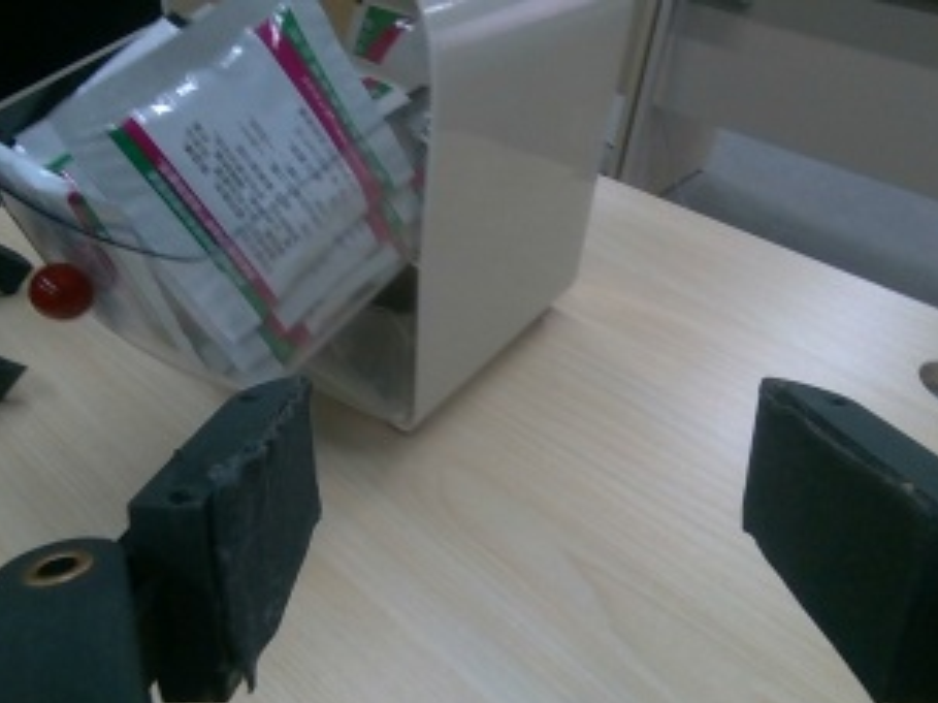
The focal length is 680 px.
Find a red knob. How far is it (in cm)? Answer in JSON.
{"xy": [63, 286], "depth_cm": 19.6}
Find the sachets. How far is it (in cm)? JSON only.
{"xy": [264, 187], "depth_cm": 17.8}
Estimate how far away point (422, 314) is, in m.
0.259
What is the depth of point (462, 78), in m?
0.213
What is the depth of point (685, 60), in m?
1.504
